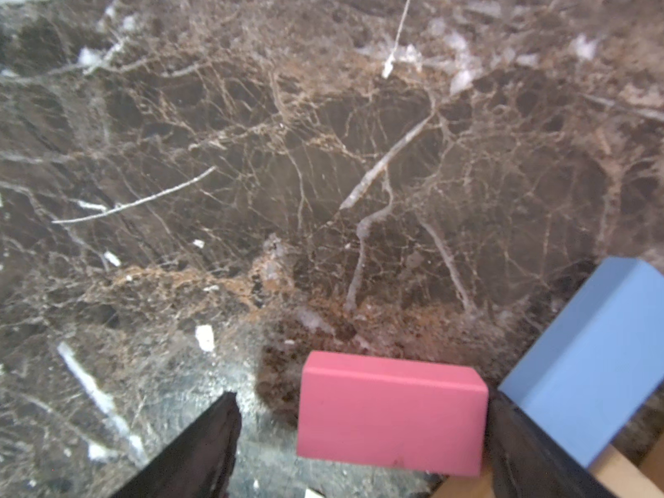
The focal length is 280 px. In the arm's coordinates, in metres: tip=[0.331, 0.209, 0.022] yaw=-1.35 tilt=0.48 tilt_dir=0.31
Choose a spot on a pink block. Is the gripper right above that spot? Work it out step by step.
Pink block: at (387, 412)
Going straight down, the gripper lands at: (362, 408)
Error right in the picture ≈ 0.009 m
Error up in the picture ≈ 0.002 m
Picture right, in the arm's axes = (cos(yaw), sin(yaw)) = (cos(-1.35), sin(-1.35)) = (0.219, -0.976)
Picture up, in the arm's axes = (-sin(yaw), cos(yaw)) = (0.976, 0.219)
Move = error right × picture right + error up × picture up = 0.009 × (0.219, -0.976) + 0.002 × (0.976, 0.219) = (0.004, -0.008) m
Target = tip + move = (0.331, 0.209) + (0.004, -0.008) = (0.335, 0.201) m
Length of the move = √(0.004² + (-0.008)²) = 0.009 m
Lined up (within 0.02 m)? 0.009 < 0.02, so yes
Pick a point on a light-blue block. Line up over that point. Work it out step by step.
Light-blue block: at (628, 327)
Going straight down, the gripper lands at: (362, 408)
Error right in the picture ≈ 0.085 m
Error up in the picture ≈ 0.028 m
Picture right, in the arm's axes = (cos(yaw), sin(yaw)) = (cos(-1.35), sin(-1.35)) = (0.219, -0.976)
Picture up, in the arm's axes = (-sin(yaw), cos(yaw)) = (0.976, 0.219)
Move = error right × picture right + error up × picture up = 0.085 × (0.219, -0.976) + 0.028 × (0.976, 0.219) = (0.046, -0.077) m
Target = tip + move = (0.331, 0.209) + (0.046, -0.077) = (0.377, 0.132) m
Length of the move = √(0.046² + (-0.077)²) = 0.090 m
Lined up already (within 0.02 m)? 0.090 ≥ 0.02, so no
